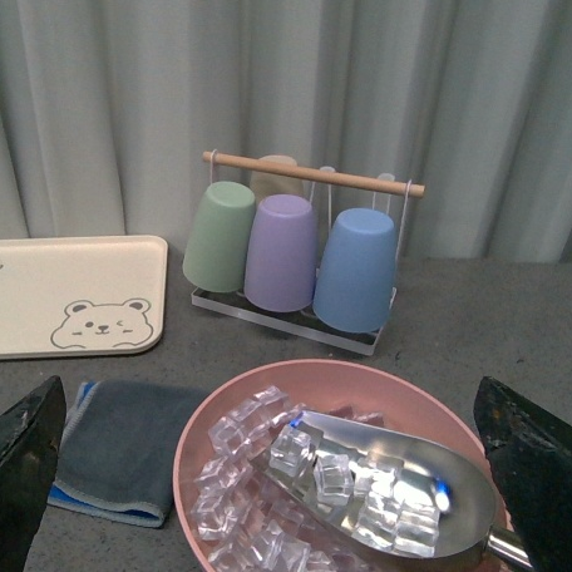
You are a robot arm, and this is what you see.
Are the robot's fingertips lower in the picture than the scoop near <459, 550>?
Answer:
No.
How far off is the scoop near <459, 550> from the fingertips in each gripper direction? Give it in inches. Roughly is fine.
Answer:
It's 5 inches right, 7 inches down and 3 inches forward.
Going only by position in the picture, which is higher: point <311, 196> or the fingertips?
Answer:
In the picture, point <311, 196> appears higher than the fingertips.
